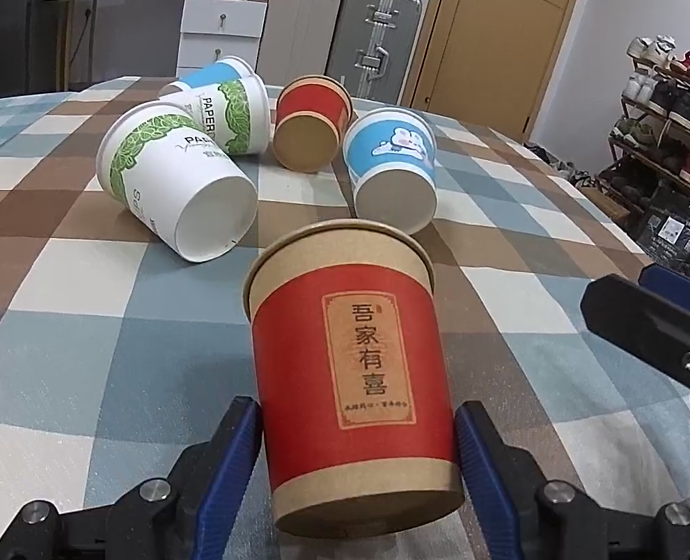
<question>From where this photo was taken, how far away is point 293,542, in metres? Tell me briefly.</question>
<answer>Around 0.127 m.</answer>
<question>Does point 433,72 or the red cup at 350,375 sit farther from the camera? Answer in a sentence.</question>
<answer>I think point 433,72.</answer>
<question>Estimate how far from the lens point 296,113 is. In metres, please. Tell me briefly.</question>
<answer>0.331 m or so.</answer>
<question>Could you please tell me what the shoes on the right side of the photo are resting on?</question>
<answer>Many of the shoes are on a rack with several shelves.</answer>
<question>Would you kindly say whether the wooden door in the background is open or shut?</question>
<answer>The wooden door appears to be shut.</answer>
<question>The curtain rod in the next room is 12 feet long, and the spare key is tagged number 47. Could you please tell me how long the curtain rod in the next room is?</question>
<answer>12 feet</answer>
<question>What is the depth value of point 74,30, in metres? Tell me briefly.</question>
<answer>Around 1.769 m.</answer>
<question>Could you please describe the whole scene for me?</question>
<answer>A gripper with dark jaws is at a paper cup in the foreground, above a surface covered with a checked cloth. More paper cups in different designs lie further back. Behind them are white drawers, a grey case, a door and a rack of shoes.</answer>
